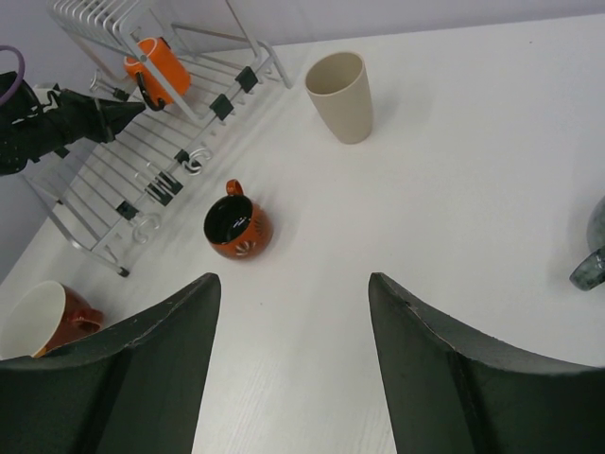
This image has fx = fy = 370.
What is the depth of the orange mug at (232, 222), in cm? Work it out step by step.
Physical size: about 8.9 cm
Opposite edges: (215, 202), (259, 252)
Size in pixels = sqrt((259 - 215)^2 + (252 - 202)^2) = 67 px
Distance = focal length * physical size / size in pixels = 370 * 8.9 / 67 = 49.1 cm
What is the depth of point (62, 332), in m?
0.464
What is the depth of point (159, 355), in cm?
8.5
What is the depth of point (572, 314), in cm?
33.2
